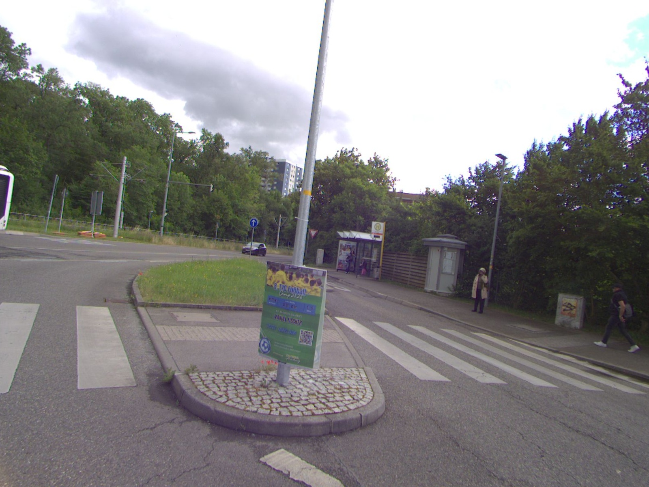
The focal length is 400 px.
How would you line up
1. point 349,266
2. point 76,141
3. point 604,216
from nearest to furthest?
point 604,216, point 349,266, point 76,141

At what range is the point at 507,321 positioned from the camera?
13535mm

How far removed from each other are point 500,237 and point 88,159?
74270mm

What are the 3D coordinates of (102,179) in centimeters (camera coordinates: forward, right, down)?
(5469, -2958, -811)

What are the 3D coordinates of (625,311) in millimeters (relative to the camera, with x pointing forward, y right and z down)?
(10623, 8219, 1776)

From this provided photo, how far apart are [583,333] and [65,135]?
67436 mm

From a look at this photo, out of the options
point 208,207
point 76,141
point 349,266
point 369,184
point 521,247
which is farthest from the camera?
point 208,207

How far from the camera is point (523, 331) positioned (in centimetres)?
1215

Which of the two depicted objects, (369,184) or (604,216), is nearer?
(604,216)

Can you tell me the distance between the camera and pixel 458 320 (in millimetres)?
12646

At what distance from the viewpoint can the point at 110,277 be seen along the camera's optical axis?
11.2 m

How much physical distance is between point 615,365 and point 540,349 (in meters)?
1.57

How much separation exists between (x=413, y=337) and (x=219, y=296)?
14.8 feet

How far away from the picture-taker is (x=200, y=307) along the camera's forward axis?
8193mm

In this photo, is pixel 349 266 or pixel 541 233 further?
pixel 349 266

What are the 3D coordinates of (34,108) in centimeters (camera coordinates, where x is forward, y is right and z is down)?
(5757, -4032, -1798)

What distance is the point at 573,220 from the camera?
1281cm

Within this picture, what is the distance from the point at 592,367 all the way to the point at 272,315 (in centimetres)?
705

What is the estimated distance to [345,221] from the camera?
34671mm

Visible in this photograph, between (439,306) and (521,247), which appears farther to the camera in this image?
(521,247)

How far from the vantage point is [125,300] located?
8.33 metres

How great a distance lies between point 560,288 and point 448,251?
478cm

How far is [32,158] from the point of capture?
46.3 m
